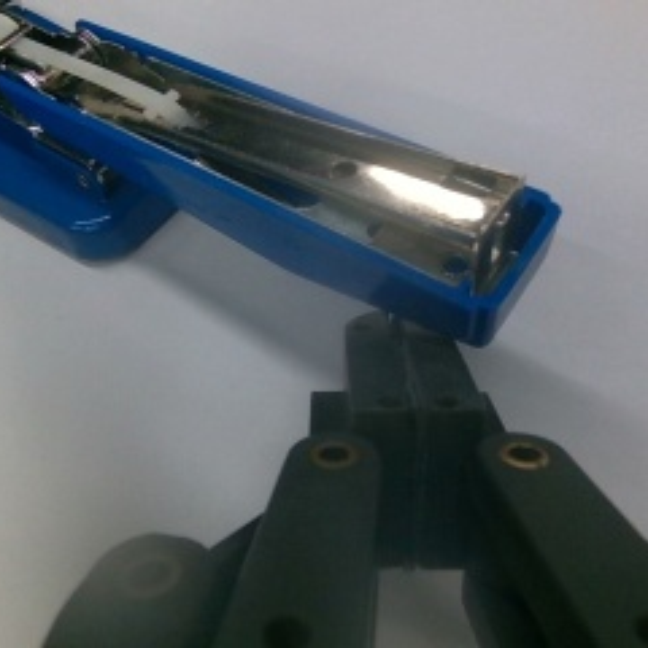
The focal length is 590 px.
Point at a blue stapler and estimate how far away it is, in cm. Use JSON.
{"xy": [87, 130], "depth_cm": 11.5}
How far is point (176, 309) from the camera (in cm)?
12.7
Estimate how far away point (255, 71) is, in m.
0.17
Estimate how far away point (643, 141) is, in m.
0.15
